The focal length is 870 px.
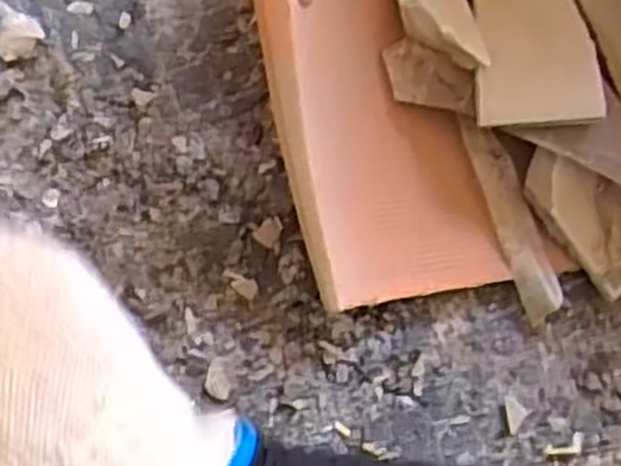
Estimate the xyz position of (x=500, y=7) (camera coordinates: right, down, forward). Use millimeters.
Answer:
(90, -107, 417)

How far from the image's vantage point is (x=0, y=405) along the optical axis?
217 mm

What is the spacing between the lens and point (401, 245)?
0.45m

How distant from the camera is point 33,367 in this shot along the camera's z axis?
0.23 m

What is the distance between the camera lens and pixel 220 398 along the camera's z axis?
1.466ft

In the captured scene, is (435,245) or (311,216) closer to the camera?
(311,216)

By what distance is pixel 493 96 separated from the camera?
42.0cm

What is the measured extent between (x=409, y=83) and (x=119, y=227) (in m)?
0.16

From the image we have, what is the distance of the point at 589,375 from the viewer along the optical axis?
1.570ft

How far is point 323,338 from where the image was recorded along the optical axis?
0.46m

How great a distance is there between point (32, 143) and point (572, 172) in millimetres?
271

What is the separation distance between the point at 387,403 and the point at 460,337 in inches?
2.05

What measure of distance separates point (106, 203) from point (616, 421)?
0.973 feet

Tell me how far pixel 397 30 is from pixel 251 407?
205 millimetres

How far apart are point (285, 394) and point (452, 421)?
0.300 ft

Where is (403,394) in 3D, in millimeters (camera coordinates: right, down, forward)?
(49, 85, 465)

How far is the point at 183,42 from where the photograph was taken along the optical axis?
0.44 m

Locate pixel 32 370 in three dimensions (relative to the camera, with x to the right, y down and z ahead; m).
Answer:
(-0.072, 0.035, 0.224)

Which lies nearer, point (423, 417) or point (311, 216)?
point (311, 216)

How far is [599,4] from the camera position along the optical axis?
15.95 inches
